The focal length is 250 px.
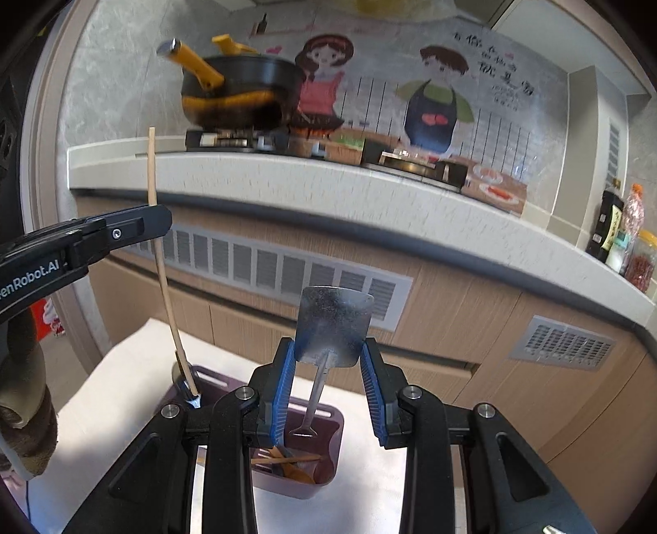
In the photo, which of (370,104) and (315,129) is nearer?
(370,104)

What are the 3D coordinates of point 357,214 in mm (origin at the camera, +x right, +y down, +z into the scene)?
(31, -65, 246)

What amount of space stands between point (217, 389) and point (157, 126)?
82.5cm

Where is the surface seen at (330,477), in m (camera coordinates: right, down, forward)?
(0.003, 0.178, 0.176)

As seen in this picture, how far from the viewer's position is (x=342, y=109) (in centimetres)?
68.2

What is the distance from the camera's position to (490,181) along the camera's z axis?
2.153 feet

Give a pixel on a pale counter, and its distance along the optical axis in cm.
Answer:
(329, 185), 24.0 cm

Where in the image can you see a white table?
(103, 415)

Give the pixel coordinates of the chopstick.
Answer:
(161, 268)

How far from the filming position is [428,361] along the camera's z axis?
1.124 ft

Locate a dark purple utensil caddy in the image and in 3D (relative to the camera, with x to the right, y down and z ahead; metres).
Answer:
(335,436), at (0.008, 0.154, 0.215)

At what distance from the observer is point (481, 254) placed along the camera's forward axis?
230mm

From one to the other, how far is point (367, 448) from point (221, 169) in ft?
1.326

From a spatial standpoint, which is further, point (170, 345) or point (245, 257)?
point (170, 345)

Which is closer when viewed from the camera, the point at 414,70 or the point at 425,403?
the point at 425,403

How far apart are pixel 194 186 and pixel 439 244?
0.295 metres

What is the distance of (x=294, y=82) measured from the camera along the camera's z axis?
443 millimetres

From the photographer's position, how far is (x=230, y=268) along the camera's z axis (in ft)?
1.116

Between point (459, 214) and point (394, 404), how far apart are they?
0.210m

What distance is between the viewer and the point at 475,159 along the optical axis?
647 millimetres

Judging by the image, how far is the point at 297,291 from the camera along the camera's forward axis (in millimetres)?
330

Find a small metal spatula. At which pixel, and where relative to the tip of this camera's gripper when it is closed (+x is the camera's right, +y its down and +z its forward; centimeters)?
(335, 321), offset (0.2, -1.8, -2.0)
